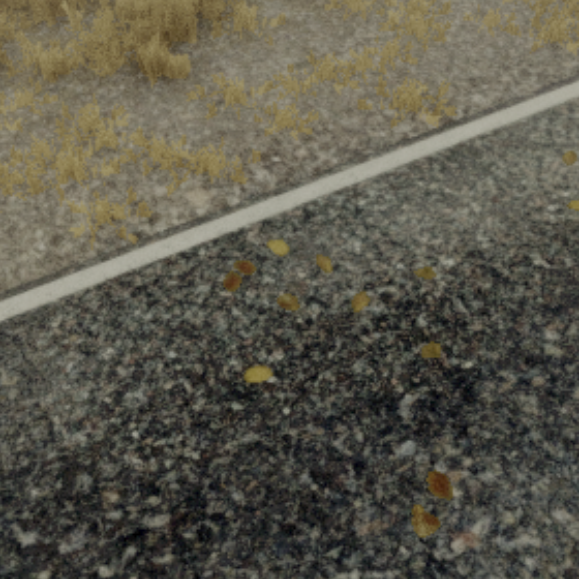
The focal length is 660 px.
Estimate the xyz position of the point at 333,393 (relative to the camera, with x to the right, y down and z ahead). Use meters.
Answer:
(0.22, 0.56, 3.50)

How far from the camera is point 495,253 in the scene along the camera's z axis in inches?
168

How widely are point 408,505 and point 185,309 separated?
167cm

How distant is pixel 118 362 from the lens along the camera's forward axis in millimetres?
3575

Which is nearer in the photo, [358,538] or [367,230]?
[358,538]

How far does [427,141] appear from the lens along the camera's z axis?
5.08m

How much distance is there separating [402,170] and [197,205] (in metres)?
1.46

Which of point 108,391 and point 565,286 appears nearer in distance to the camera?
point 108,391

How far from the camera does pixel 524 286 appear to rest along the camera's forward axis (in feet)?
13.4

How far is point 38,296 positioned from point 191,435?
1391 mm

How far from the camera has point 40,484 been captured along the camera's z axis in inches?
120

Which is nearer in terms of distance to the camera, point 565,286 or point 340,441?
point 340,441

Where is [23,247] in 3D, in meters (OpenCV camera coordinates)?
(-1.81, -0.28, 4.36)

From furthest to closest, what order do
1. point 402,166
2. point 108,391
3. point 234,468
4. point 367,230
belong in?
point 402,166
point 367,230
point 108,391
point 234,468

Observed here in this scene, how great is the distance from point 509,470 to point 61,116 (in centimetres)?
425

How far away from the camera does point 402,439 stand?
3328mm

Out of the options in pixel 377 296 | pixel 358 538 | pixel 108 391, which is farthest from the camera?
pixel 377 296

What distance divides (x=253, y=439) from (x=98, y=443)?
787 mm

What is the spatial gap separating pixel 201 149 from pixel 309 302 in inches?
60.6

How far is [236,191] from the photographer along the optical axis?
4.81 meters

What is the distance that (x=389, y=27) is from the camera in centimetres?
642

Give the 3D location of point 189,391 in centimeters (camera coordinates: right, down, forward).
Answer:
(-55, 56, 346)

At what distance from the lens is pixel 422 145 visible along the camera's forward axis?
5.04m
